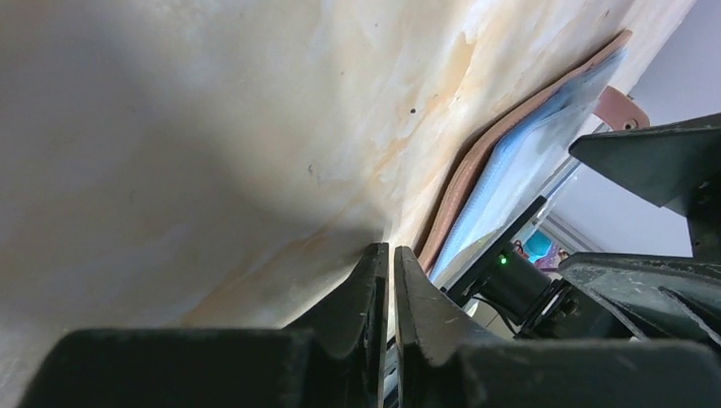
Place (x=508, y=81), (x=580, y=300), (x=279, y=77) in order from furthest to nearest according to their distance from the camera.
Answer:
1. (x=580, y=300)
2. (x=508, y=81)
3. (x=279, y=77)

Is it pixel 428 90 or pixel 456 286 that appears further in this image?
pixel 456 286

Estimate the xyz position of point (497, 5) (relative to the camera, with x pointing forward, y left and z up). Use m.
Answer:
(0.096, -0.031, 0.045)

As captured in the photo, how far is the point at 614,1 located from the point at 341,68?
0.520ft

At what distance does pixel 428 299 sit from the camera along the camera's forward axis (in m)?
0.093

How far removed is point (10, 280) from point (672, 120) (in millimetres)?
674

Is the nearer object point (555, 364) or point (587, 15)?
point (555, 364)

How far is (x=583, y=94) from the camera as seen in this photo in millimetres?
213

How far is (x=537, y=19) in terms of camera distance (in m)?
0.121

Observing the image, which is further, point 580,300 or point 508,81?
point 580,300

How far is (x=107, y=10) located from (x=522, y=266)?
18.23 inches

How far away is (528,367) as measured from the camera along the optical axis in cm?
3.1

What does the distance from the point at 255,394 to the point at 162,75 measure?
0.115 feet

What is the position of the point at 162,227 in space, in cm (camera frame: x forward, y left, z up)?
(6.5, 2.8, -0.3)

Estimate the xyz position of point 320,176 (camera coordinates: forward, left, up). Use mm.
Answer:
(89, 8, 6)

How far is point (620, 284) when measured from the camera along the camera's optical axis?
0.538 ft

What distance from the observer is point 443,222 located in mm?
171

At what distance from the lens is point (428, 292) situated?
0.322 feet

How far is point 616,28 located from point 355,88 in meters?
0.196

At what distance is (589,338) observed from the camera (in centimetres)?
39.7

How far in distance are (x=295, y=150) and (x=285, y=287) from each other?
4.9cm

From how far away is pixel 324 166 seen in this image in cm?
8.7

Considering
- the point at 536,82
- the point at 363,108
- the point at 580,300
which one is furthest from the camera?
the point at 580,300
